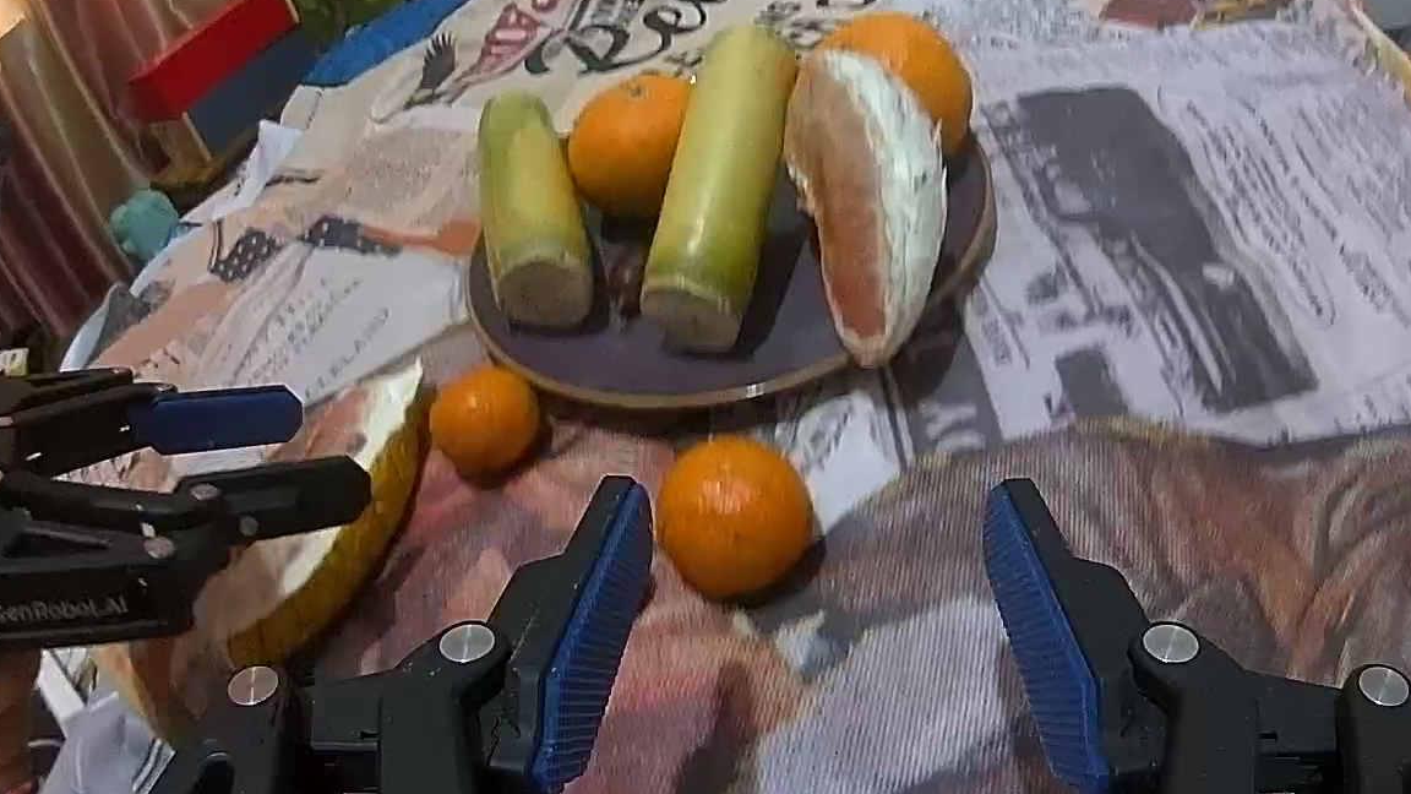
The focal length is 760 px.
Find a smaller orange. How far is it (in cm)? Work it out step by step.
Pixel: (735, 510)
Edges: (690, 450), (777, 581)
Size in pixels = √((777 - 690)² + (581 - 450)²) = 157 px
True size ≈ 3.7 cm
Depth = focal length × true size / size in pixels = 760 × 3.7 / 157 = 17.9 cm
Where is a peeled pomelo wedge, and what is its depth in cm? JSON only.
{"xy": [865, 162], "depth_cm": 19.7}
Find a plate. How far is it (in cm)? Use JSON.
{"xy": [613, 360], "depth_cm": 23.4}
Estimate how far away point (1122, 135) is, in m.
0.280
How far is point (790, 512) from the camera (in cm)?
16.8
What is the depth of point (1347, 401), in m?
0.196
